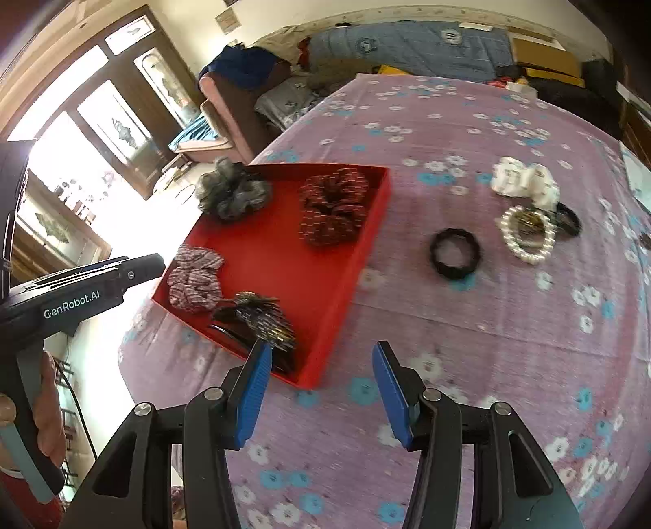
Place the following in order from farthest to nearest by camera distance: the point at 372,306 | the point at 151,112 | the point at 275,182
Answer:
1. the point at 151,112
2. the point at 275,182
3. the point at 372,306

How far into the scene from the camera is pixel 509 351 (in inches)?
6.17

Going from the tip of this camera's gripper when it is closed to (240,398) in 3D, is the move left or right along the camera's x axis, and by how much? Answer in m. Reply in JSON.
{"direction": "left", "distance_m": 0.029}

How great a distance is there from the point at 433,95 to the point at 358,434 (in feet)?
1.905

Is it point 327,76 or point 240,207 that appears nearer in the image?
point 240,207

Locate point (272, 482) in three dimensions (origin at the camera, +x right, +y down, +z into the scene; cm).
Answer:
(-4.2, 17.4, 16.2)

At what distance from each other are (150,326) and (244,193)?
226 mm

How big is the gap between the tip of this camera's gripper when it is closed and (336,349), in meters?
0.083

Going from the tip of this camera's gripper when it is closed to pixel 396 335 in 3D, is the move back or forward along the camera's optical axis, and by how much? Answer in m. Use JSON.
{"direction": "forward", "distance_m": 0.069}

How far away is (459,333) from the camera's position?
0.180 meters

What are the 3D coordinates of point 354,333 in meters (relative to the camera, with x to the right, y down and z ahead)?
(0.029, 0.045, 0.210)

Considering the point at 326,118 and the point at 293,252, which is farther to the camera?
the point at 326,118

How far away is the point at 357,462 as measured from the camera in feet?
0.511

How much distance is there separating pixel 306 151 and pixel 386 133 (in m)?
0.135

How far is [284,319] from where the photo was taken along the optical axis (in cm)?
21.4

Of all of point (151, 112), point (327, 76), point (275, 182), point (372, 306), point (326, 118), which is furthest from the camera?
point (151, 112)

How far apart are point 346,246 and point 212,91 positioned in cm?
171.4

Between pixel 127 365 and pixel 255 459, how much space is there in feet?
0.827

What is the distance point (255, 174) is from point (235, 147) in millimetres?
1778

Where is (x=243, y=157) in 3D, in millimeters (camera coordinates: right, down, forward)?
(-641, -1016, 1809)

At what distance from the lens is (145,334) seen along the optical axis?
28.5 cm

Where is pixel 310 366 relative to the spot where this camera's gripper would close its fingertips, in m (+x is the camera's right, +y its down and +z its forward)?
(-0.009, 0.026, 0.049)

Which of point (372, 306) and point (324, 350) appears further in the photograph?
point (372, 306)

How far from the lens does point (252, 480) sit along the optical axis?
0.542 feet

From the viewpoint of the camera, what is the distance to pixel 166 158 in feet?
8.563

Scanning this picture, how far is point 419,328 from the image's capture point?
7.65 inches

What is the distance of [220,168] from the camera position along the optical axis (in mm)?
297
